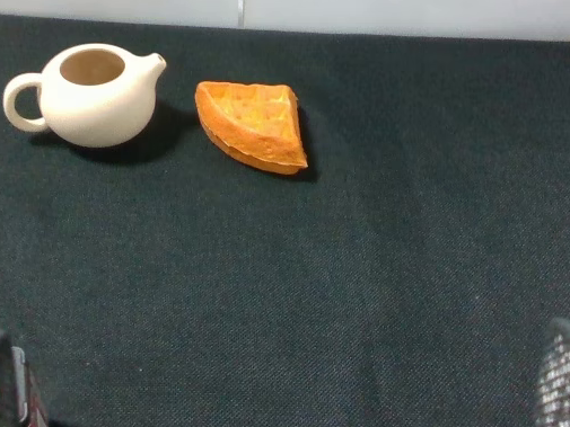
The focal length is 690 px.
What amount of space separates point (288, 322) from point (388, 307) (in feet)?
0.222

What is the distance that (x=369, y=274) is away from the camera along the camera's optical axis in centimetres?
47.0

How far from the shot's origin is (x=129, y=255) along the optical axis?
46.5cm

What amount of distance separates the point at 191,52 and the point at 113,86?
0.146 m

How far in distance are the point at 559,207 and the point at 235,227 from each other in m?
0.244

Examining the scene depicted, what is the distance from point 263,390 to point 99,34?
388 mm

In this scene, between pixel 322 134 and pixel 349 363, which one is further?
pixel 322 134

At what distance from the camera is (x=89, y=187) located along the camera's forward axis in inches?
19.84

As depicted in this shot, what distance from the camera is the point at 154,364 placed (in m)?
0.412

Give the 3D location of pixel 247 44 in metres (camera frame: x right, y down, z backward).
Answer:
(-0.035, -0.159, -0.640)

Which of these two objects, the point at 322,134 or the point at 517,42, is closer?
the point at 322,134

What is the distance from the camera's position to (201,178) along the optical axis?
1.704ft

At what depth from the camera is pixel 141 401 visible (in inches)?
15.57

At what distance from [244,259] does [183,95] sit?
0.185m

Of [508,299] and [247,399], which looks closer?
[247,399]

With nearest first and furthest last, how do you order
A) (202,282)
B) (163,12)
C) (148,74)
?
(202,282), (148,74), (163,12)

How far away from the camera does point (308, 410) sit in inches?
15.76

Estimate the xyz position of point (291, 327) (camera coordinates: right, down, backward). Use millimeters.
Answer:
(4, 72, -437)

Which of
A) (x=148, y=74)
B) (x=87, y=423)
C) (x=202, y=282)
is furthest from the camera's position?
(x=148, y=74)

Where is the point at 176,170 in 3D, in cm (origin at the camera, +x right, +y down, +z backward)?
(-8.3, -3.3, -52.3)

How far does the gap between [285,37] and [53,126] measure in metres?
0.248

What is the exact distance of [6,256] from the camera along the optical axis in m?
0.456

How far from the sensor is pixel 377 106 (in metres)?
0.593
